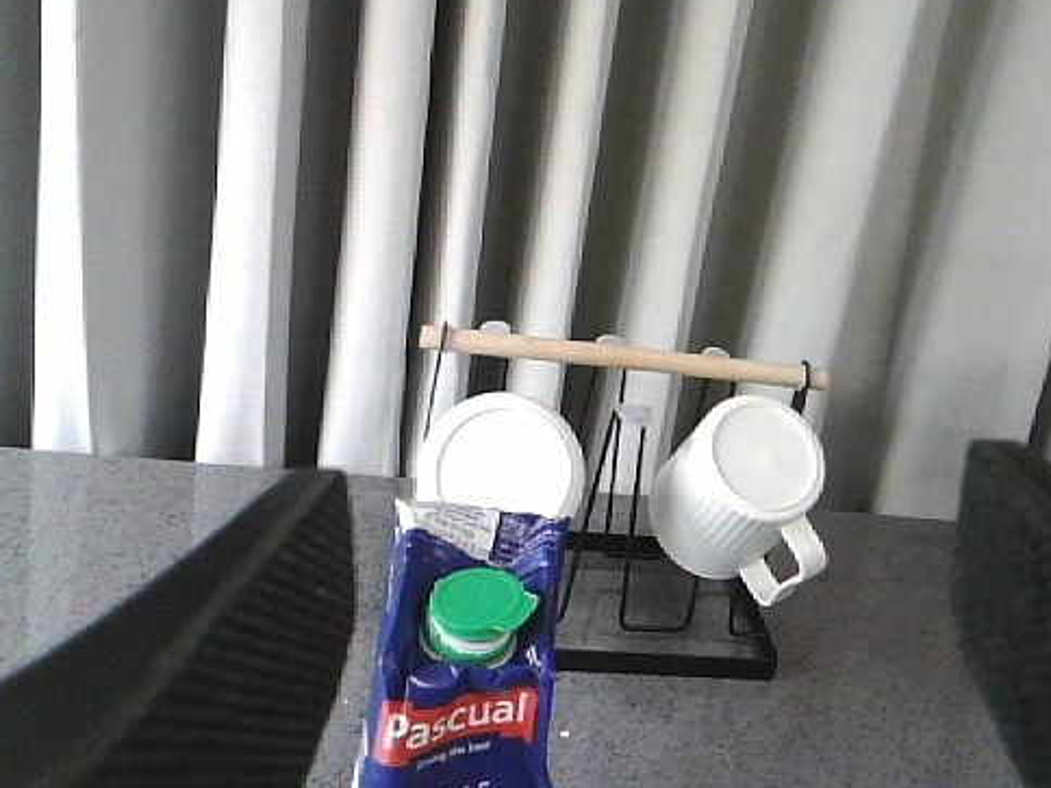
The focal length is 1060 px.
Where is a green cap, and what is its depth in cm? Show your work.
Position in the image: (476, 606)
Opposite edges: (438, 581), (506, 642)
Size in pixels = √((506 − 438)² + (642 − 581)²) = 91 px
Actual size ≈ 3.1 cm
Distance from the camera = focal length × actual size / size in pixels = 1060 × 3.1 / 91 = 36.1 cm
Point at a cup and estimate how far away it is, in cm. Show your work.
Position in the image: (737, 489)
Opposite edges: (682, 443), (825, 563)
Size in pixels = √((825 − 682)² + (563 − 443)²) = 187 px
Actual size ≈ 10.3 cm
Distance from the camera = focal length × actual size / size in pixels = 1060 × 10.3 / 187 = 58.4 cm
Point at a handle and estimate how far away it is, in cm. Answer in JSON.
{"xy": [800, 537], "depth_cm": 58.9}
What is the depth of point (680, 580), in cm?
72.2
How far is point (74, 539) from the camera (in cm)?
65.9
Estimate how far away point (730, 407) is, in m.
0.610
